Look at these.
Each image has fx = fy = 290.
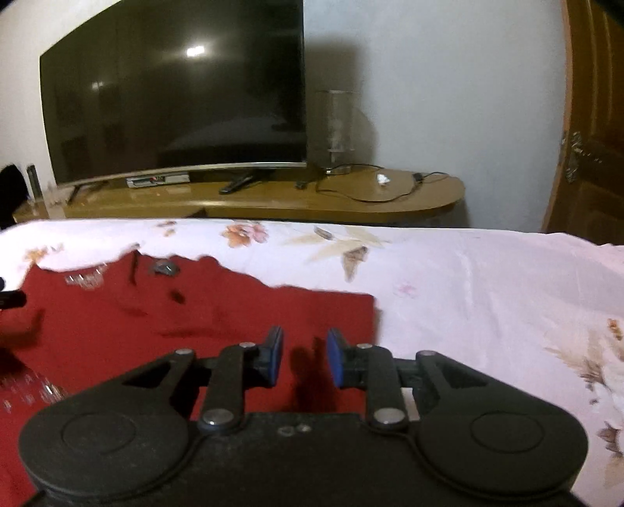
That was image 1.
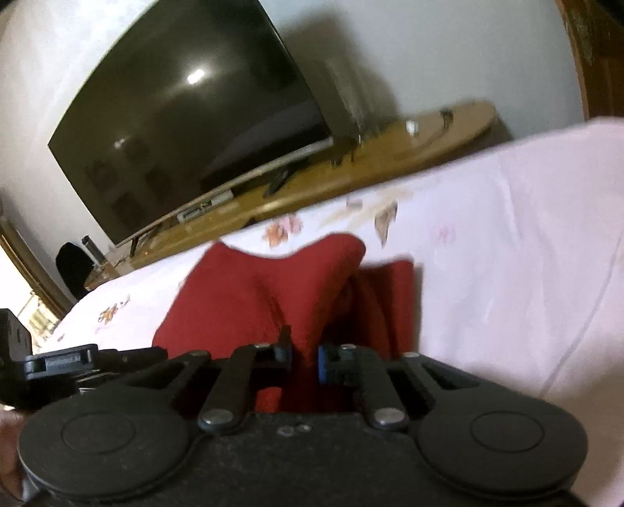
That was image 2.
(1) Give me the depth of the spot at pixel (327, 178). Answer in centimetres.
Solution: 74.0
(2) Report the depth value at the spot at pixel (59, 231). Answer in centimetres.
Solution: 171.8
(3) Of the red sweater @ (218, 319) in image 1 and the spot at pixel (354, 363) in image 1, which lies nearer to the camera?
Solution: spot at pixel (354, 363) in image 1
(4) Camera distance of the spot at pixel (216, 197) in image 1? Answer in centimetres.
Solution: 76.1
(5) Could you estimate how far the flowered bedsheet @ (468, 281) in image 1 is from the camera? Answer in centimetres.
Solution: 27.8
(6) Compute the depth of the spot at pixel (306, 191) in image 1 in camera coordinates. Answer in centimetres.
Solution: 76.4
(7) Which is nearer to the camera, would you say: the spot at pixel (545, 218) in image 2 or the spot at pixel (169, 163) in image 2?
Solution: spot at pixel (545, 218) in image 2
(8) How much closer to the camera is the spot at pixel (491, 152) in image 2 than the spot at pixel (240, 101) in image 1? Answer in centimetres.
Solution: 39.1
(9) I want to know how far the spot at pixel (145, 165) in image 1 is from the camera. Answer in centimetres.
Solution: 84.6
